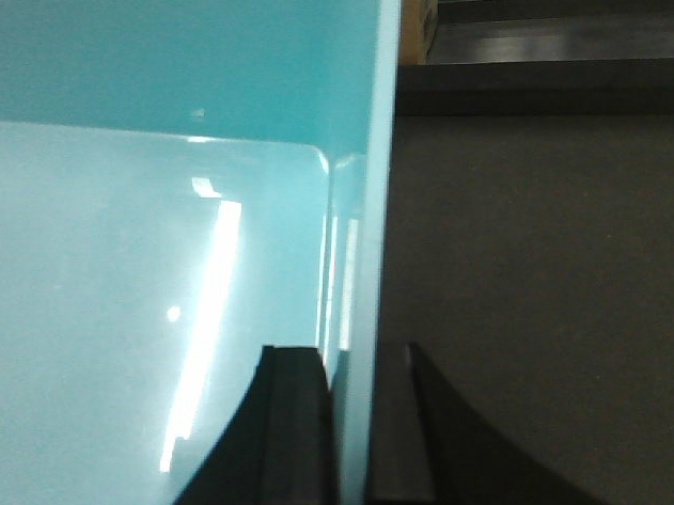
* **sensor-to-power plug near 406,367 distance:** Not in this picture.
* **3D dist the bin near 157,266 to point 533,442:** 35.8 cm.
